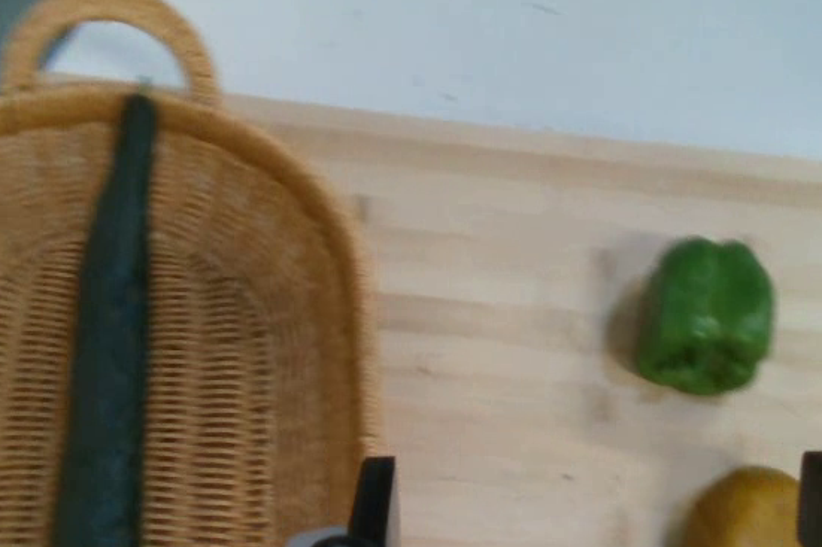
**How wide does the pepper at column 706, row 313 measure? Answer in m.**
0.067

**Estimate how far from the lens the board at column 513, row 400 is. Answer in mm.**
507

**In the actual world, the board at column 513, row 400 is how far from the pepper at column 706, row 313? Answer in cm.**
11.4

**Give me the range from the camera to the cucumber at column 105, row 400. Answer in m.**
0.405

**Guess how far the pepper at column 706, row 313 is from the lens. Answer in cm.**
47.7

